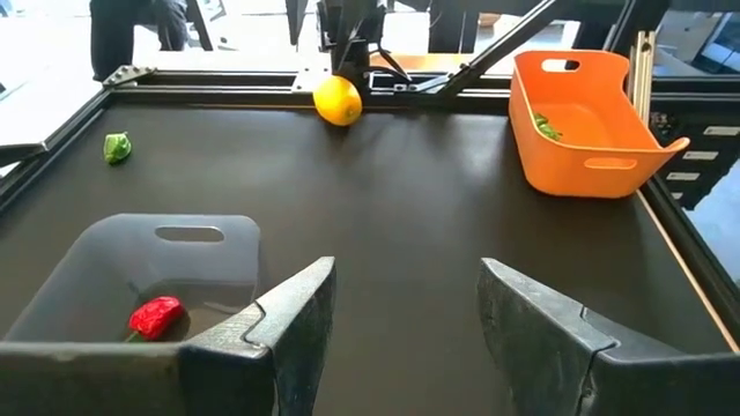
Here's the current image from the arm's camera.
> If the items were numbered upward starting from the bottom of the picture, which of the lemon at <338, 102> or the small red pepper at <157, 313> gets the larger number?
The lemon.
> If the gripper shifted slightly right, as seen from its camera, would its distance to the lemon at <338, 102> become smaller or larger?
Larger.
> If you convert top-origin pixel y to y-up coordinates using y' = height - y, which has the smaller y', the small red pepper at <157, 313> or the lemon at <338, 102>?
The small red pepper.
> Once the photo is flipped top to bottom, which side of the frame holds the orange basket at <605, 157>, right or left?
Right.
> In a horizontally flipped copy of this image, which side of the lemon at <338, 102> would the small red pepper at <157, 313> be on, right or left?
Right.
